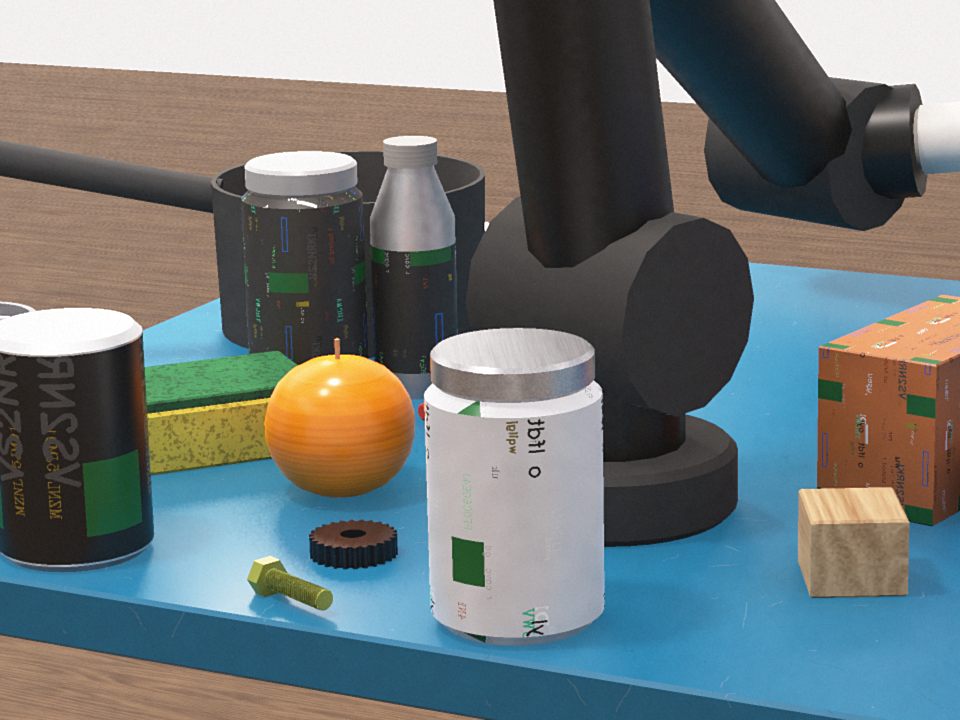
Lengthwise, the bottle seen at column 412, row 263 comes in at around 0.15 metres.
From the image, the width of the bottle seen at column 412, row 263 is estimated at 0.05 metres.
